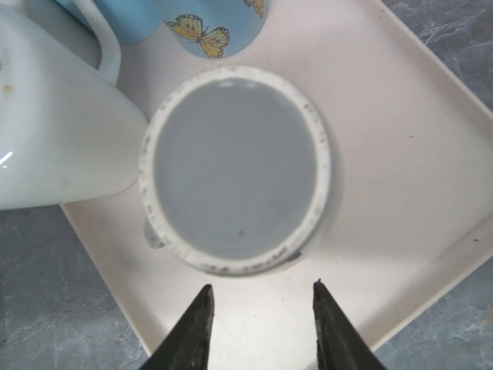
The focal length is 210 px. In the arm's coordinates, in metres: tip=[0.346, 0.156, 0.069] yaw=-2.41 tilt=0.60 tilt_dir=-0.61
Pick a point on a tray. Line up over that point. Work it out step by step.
Tray: at (439, 180)
Spot straight below the gripper: (272, 265)
Error right in the picture: about 0.111 m
Error up in the picture: about 0.056 m
Picture right, in the arm's axes = (cos(yaw), sin(yaw)) = (cos(-2.41), sin(-2.41)) = (-0.744, -0.668)
Picture up, in the arm's axes = (-sin(yaw), cos(yaw)) = (0.668, -0.744)
Move = error right * picture right + error up * picture up = 0.111 * (-0.744, -0.668) + 0.056 * (0.668, -0.744) = (-0.045, -0.116) m
Goal = tip + move = (0.346, 0.156) + (-0.045, -0.116) = (0.301, 0.040) m
Length of the move = sqrt((-0.045)^2 + (-0.116)^2) = 0.124 m
Lined up before moving (within 0.02 m)? 0.124 >= 0.02, so no
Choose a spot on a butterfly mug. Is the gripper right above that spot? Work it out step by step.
Butterfly mug: at (215, 27)
Spot straight below the gripper: (272, 265)
Error right in the picture: about -0.035 m
Error up in the picture: about 0.148 m
Picture right, in the arm's axes = (cos(yaw), sin(yaw)) = (cos(-2.41), sin(-2.41)) = (-0.744, -0.668)
Picture up, in the arm's axes = (-sin(yaw), cos(yaw)) = (0.668, -0.744)
Move = error right * picture right + error up * picture up = -0.035 * (-0.744, -0.668) + 0.148 * (0.668, -0.744) = (0.125, -0.087) m
Goal = tip + move = (0.346, 0.156) + (0.125, -0.087) = (0.471, 0.069) m
Length of the move = sqrt(0.125^2 + (-0.087)^2) = 0.152 m
Lined up (within 0.02 m)? 0.152 >= 0.02, so no
